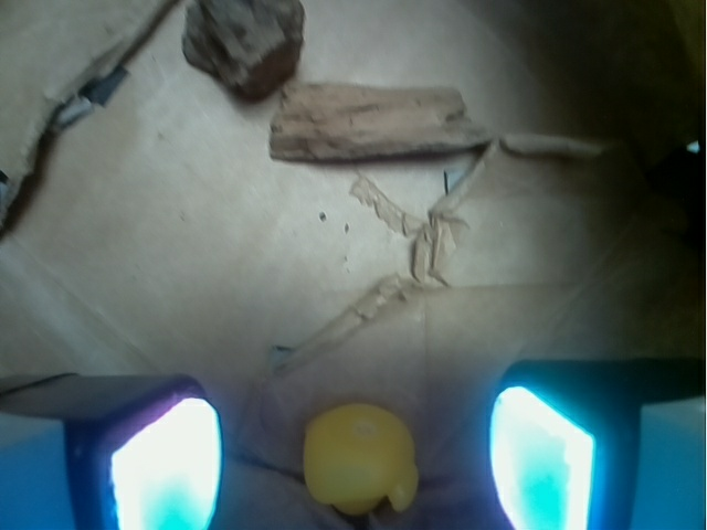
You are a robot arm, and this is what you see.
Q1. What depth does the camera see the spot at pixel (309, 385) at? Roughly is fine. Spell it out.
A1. one hundred seventeen millimetres

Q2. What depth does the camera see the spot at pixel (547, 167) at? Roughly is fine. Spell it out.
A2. one hundred eleven millimetres

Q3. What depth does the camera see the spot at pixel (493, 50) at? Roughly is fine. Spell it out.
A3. one hundred fifteen millimetres

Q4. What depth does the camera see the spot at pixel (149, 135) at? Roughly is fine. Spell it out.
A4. one hundred twelve millimetres

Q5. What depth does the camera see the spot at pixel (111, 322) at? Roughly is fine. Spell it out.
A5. one hundred fourteen millimetres

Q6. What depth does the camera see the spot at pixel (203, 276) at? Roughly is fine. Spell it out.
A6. one hundred fifteen millimetres

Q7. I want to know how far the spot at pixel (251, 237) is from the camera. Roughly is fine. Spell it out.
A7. one hundred sixteen millimetres

